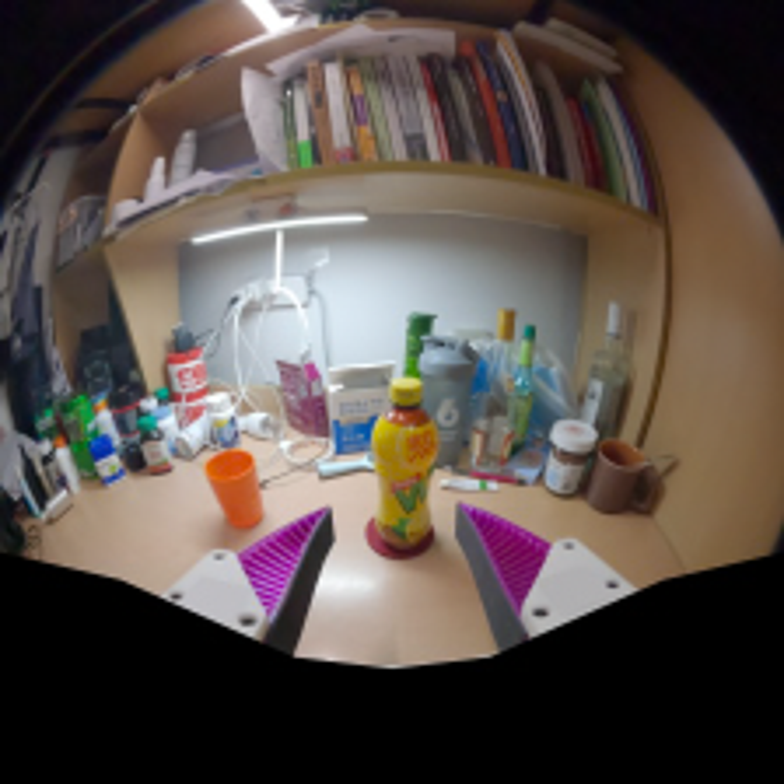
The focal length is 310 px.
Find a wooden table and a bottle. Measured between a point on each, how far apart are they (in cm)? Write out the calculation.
Wooden table: at (159, 551), depth ≈ 27.9 cm
Bottle: at (407, 470), depth ≈ 29.2 cm
Difference in the image plane ≈ 37.2 cm
Depth difference = 29.2 − 27.9 = 1.3 cm
Total distance = √(difference in the image plane² + depth difference²) = √(37.2² + 1.3²) = 37.2 cm
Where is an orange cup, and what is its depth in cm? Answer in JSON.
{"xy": [239, 488], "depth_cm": 33.9}
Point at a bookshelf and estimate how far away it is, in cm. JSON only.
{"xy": [421, 176], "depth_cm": 31.0}
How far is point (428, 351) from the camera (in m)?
0.47
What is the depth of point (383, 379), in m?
0.54
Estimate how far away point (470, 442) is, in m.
0.51
